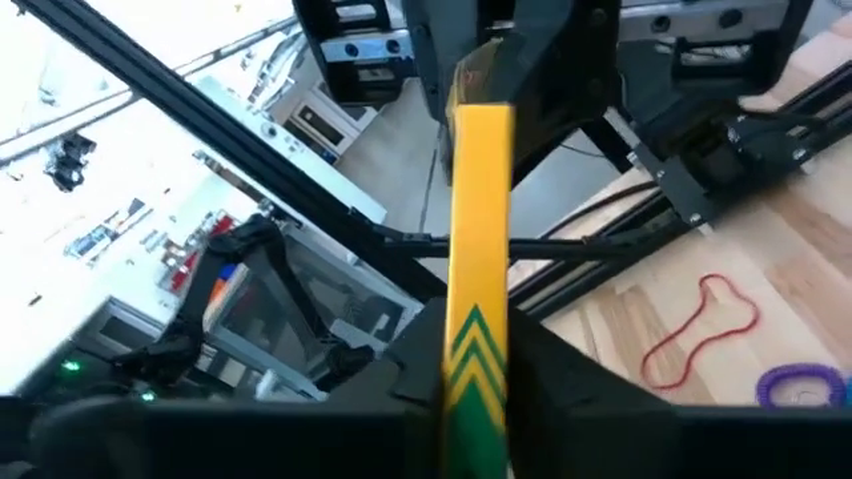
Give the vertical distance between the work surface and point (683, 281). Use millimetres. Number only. 0
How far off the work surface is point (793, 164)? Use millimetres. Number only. 15
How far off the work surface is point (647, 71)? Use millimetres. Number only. 178
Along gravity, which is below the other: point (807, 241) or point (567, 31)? point (807, 241)
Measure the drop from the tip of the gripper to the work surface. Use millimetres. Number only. 335
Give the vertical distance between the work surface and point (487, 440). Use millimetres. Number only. 342
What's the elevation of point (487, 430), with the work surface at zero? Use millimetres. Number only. 343
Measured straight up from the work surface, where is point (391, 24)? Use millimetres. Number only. 389
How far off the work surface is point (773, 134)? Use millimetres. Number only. 31
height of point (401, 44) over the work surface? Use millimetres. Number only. 381
